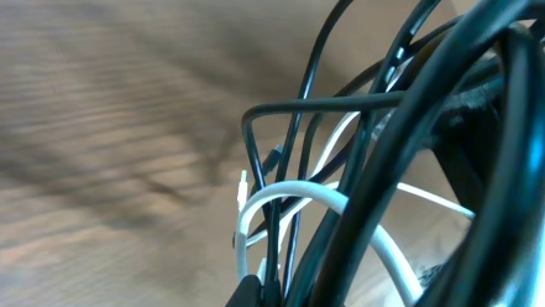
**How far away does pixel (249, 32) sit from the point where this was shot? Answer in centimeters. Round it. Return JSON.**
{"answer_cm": 43}

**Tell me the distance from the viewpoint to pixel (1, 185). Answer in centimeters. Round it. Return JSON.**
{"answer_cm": 25}

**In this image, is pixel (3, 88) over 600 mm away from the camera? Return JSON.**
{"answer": false}

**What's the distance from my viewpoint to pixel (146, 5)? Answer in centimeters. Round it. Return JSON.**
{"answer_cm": 36}

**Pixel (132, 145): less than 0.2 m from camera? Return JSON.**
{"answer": false}

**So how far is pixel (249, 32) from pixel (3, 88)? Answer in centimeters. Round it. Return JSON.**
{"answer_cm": 24}

